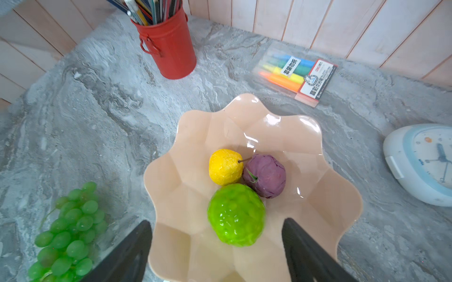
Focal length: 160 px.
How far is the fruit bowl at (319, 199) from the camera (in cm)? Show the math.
Physical size ~ 24.8 cm
Edge pixels: (145, 187), (355, 187)
Size in the image = 355 - 145 = 210 px
Distance = focal length * physical size / size in the image = 160 * 24.8 / 210 = 18.9 cm
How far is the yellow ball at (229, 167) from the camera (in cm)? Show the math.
Physical size ~ 4.8 cm
Edge pixels: (209, 166), (243, 168)
Size in the image = sqrt((243 - 209)**2 + (168 - 166)**2) = 34 px
Distance = focal length * physical size / size in the image = 160 * 4.8 / 34 = 22.6 cm
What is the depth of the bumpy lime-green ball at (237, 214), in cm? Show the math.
Physical size ~ 6.7 cm
Edge pixels: (209, 206), (264, 222)
Size in the image = sqrt((264 - 209)**2 + (222 - 206)**2) = 57 px
Distance = focal length * physical size / size in the image = 160 * 6.7 / 57 = 18.8 cm
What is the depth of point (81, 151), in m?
0.319
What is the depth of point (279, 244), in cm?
20.2
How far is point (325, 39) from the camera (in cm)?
34.7
